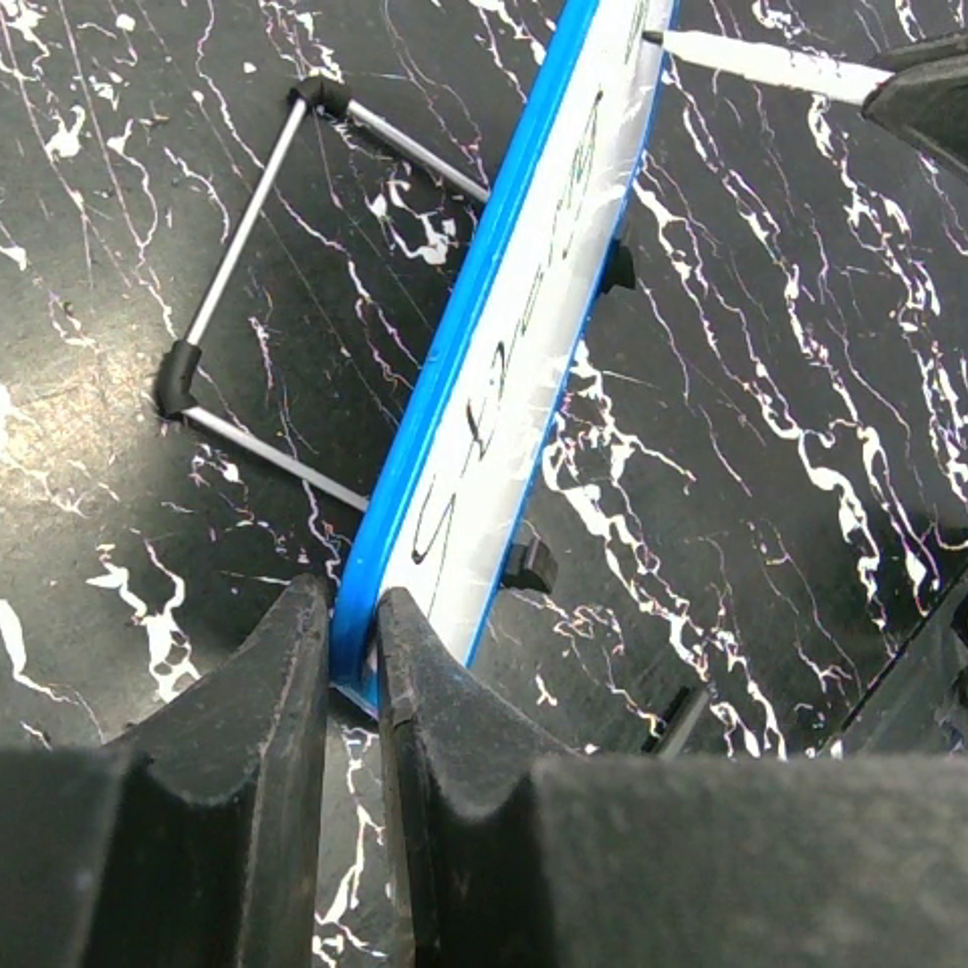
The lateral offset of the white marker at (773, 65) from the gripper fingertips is 12.6 centimetres to the right.
